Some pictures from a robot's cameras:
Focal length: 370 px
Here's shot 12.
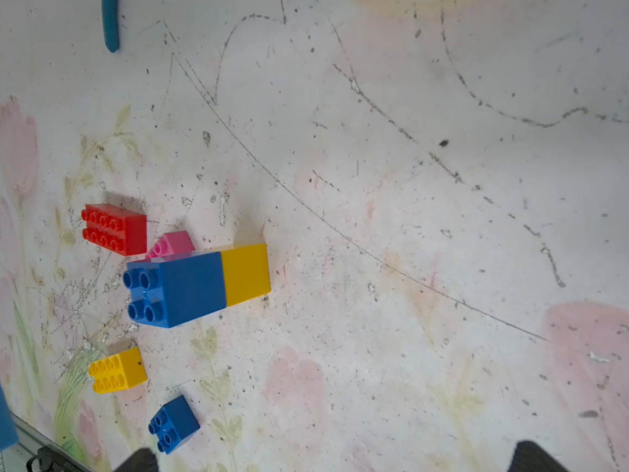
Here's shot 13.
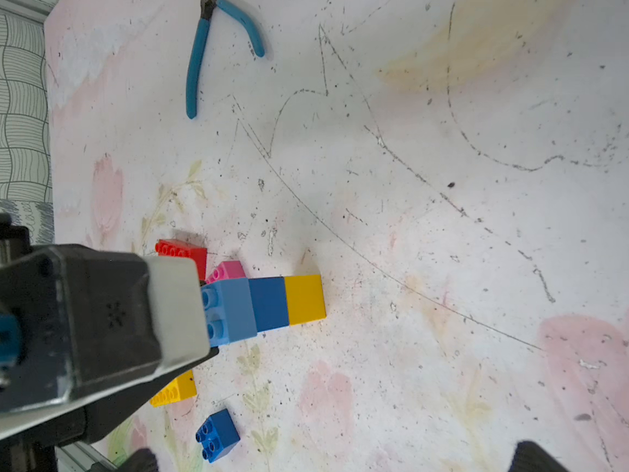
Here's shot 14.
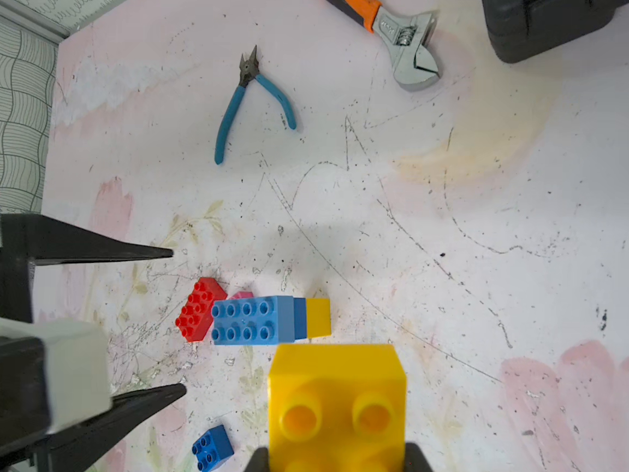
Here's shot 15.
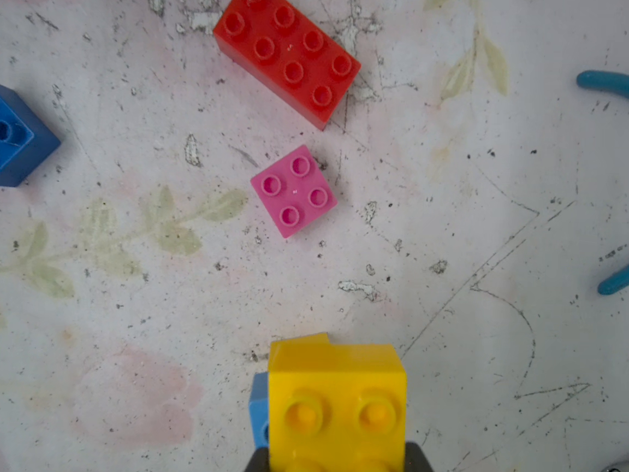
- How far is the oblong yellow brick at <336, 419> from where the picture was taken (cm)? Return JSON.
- {"answer_cm": 8.2}
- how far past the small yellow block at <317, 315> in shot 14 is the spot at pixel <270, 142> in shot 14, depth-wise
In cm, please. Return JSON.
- {"answer_cm": 9.2}
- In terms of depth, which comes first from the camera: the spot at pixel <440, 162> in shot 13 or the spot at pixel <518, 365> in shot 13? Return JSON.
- {"answer": "spot at pixel <518, 365> in shot 13"}
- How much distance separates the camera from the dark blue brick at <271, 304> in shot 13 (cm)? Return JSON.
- {"answer_cm": 23.0}
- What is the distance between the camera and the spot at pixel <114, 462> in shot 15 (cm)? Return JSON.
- {"answer_cm": 20.1}
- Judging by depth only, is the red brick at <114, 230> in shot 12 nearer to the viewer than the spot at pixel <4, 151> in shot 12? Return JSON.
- {"answer": true}
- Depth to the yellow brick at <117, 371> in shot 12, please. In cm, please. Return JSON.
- {"answer_cm": 34.6}
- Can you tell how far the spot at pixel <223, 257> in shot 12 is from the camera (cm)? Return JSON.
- {"answer_cm": 21.7}
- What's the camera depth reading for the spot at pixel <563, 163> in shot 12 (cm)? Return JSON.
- {"answer_cm": 14.8}
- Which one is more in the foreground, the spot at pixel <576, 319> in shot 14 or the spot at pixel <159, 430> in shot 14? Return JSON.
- {"answer": "spot at pixel <576, 319> in shot 14"}
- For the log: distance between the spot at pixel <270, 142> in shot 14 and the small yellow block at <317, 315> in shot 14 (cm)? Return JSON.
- {"answer_cm": 19.1}
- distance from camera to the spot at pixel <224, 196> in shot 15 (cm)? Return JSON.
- {"answer_cm": 19.7}
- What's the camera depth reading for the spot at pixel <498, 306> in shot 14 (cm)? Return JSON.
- {"answer_cm": 25.9}
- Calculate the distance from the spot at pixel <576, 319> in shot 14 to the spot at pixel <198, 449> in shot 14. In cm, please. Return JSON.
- {"answer_cm": 36.2}
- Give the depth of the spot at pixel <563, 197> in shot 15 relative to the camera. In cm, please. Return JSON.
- {"answer_cm": 21.0}
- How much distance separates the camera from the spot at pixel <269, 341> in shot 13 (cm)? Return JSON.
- {"answer_cm": 31.7}
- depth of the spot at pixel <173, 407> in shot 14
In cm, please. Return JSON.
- {"answer_cm": 44.1}
